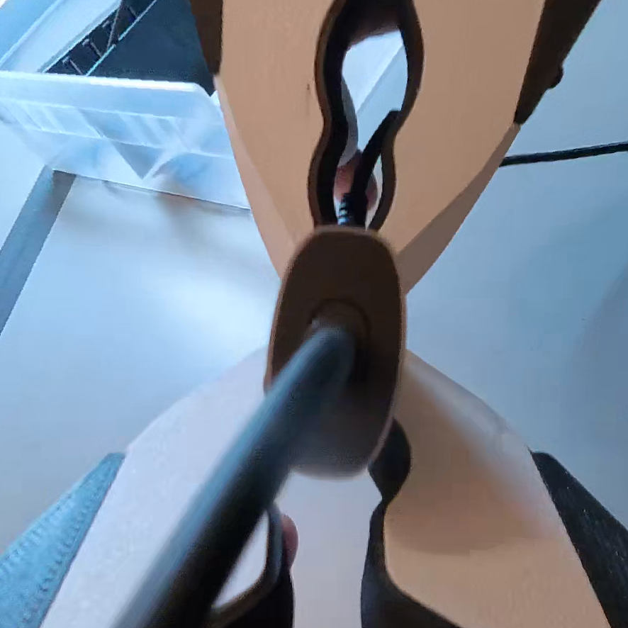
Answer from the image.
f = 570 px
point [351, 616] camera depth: 21.9 centimetres
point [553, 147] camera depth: 33.1 centimetres
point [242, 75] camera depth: 12.8 centimetres
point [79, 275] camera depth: 42.5 centimetres
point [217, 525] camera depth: 6.9 centimetres
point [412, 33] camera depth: 12.6 centimetres
